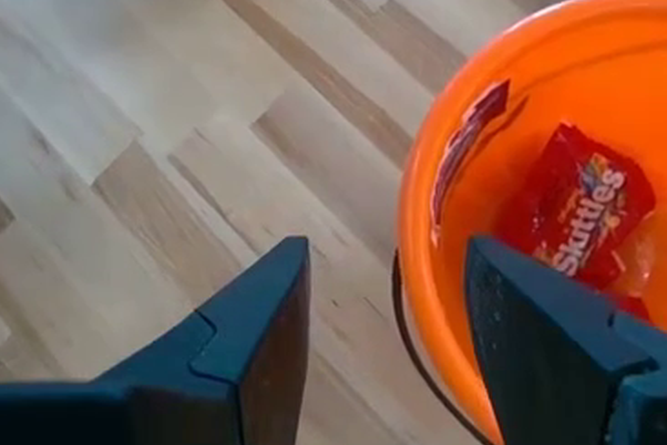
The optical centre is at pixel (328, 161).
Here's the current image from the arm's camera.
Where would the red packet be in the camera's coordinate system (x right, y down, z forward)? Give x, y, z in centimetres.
11.7, 3.0, 29.4
